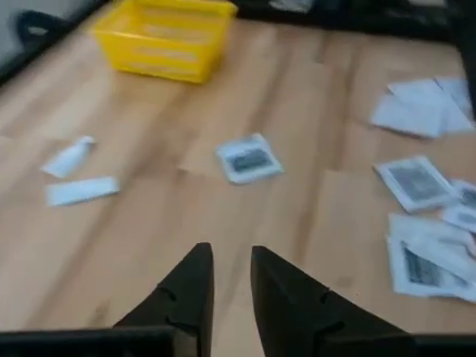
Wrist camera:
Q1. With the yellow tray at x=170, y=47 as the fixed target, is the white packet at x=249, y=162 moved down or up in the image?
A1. up

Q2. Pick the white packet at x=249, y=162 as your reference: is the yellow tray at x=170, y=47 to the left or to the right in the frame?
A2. left

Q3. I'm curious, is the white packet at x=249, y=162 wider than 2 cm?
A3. yep

